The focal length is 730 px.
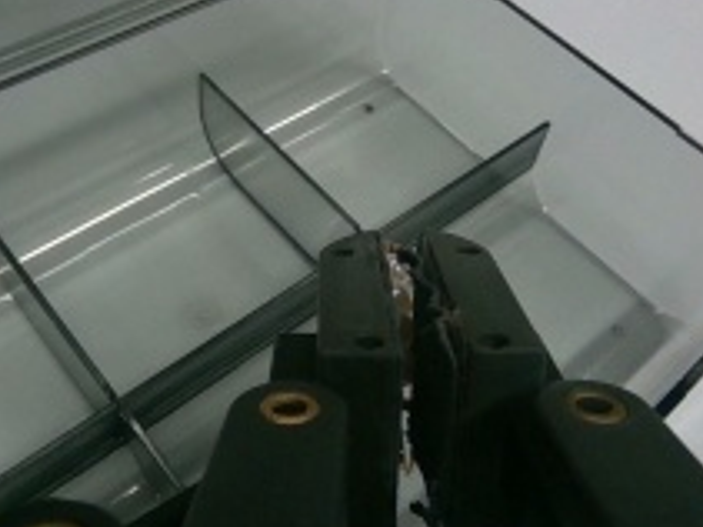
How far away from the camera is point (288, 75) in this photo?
0.205 m

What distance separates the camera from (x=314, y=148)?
0.638 feet

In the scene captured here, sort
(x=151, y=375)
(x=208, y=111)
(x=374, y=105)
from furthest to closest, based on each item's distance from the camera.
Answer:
(x=374, y=105) → (x=208, y=111) → (x=151, y=375)

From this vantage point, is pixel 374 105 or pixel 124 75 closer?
pixel 124 75

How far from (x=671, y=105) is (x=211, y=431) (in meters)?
0.172

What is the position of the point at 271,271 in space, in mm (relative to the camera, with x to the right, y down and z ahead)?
(-19, 2, 171)

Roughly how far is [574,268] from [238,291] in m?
0.085

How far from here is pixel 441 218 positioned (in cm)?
17.4

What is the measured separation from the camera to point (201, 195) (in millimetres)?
180

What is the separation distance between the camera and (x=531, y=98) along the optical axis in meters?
0.177

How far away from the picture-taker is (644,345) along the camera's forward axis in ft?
0.578

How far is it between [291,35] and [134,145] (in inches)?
1.99

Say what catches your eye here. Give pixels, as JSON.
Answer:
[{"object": "smoke-grey see-through compartment box", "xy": [124, 205]}]

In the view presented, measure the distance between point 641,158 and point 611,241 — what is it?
0.026m

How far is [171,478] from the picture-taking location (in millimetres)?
134

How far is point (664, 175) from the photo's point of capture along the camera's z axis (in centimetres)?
16.0

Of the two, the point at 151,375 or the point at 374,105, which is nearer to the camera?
the point at 151,375

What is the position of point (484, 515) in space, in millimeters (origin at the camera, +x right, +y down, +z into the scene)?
(13, 25, 73)
